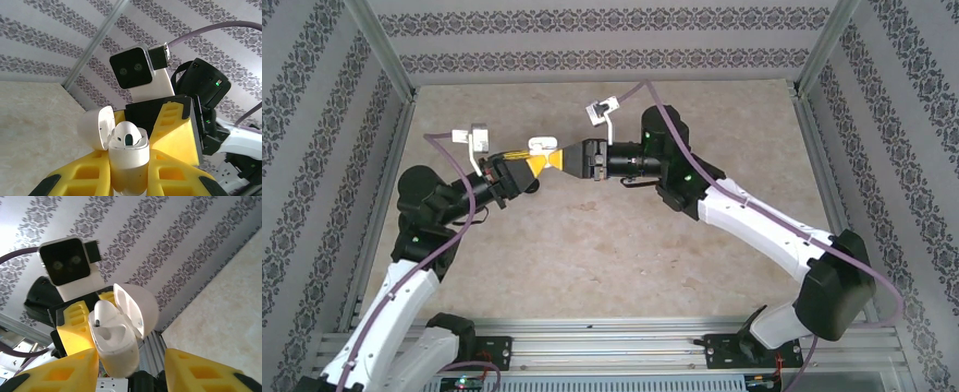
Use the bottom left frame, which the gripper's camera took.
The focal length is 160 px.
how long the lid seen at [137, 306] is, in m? 0.031 meters
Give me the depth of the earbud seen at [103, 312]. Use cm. 9.1 centimeters
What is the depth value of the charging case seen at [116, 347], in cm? 7.8 centimeters
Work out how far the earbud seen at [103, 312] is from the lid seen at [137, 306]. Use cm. 2.4 centimeters
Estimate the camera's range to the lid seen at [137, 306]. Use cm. 7.7 centimeters
